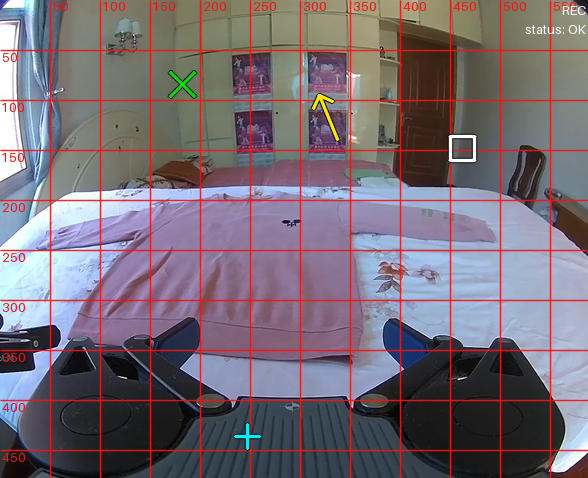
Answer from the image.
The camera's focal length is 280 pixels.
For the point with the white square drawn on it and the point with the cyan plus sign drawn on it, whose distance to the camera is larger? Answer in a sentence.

My answer is the point with the white square drawn on it.

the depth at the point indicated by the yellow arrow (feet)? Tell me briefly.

About 8.2ft.

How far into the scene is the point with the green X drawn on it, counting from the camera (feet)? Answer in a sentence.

The point with the green X drawn on it sits about 7.8ft away.

